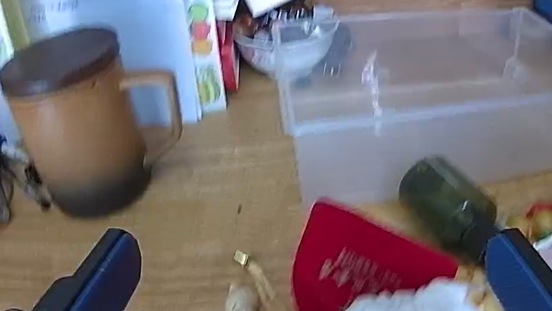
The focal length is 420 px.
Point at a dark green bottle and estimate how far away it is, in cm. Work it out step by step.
Location: (439, 194)
Endpoints: (430, 232), (473, 183)
Span in the image = √((473 - 430)² + (232 - 183)²) = 65 px
Real span ≈ 3.7 cm
Depth = focal length · real span / span in the image = 420 · 3.7 / 65 = 23.9 cm
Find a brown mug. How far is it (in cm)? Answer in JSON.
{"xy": [68, 88], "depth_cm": 20.9}
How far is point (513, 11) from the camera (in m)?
0.373
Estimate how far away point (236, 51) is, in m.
0.393
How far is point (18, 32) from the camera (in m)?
0.273
